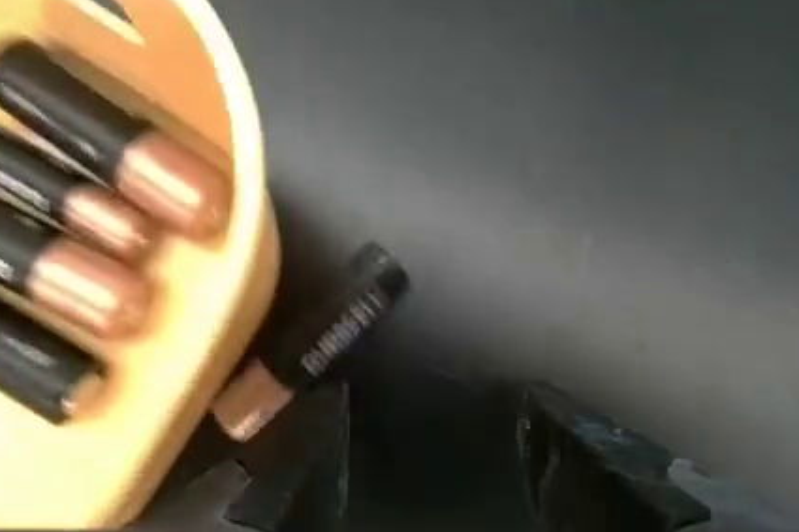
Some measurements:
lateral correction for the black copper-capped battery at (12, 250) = left
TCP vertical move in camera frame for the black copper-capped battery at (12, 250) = up
